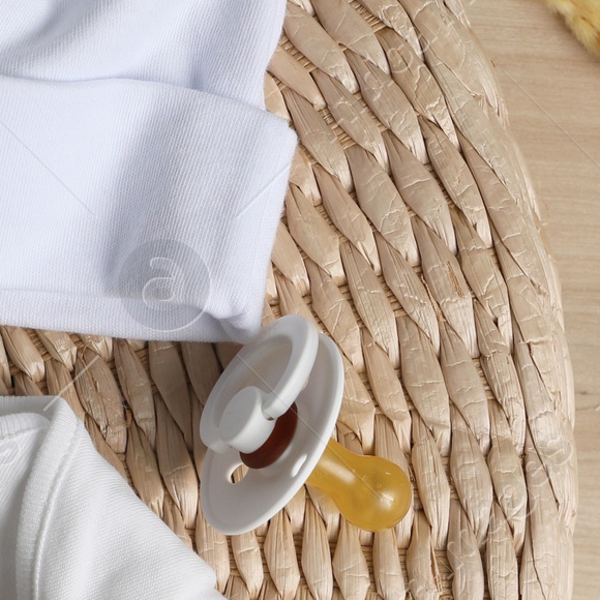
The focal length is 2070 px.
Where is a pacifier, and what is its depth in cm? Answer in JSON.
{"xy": [290, 436], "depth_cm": 42.8}
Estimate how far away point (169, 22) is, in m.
0.44
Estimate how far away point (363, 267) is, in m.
0.45
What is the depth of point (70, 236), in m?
0.43
